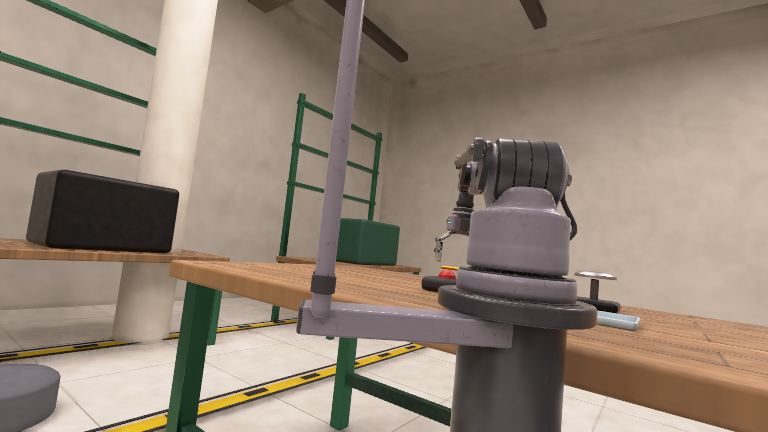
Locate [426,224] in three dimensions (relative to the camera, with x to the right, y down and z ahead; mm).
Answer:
(836, 167, 7468)

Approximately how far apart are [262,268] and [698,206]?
19.493ft

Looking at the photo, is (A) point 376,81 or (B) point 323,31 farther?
(A) point 376,81

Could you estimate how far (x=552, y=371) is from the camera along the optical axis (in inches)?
14.97

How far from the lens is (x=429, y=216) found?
745.1 cm

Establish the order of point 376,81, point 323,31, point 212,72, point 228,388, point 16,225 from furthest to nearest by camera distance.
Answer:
point 376,81 > point 323,31 > point 212,72 > point 16,225 > point 228,388

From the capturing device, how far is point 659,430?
2.322m

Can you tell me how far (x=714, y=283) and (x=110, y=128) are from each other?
24.567 ft

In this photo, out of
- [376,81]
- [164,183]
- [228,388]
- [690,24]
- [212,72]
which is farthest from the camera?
[376,81]

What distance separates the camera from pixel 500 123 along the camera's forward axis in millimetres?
6836

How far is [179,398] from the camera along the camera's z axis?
126.5cm

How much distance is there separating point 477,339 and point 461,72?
7780 mm

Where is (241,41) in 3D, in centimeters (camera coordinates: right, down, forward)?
(-201.4, -246.7, 536.9)

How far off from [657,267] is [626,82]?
277.9cm

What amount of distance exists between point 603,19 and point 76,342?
23.629 feet

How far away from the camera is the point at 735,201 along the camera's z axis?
485.8cm

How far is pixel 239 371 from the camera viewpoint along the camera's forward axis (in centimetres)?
258.3

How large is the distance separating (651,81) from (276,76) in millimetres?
5588

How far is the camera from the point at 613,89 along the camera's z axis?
19.153 ft

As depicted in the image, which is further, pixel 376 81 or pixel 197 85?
pixel 376 81

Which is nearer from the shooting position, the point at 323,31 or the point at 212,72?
the point at 212,72

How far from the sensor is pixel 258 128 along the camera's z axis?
564.2 cm

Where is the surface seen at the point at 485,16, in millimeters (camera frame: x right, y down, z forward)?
(1534, -3015, 5740)
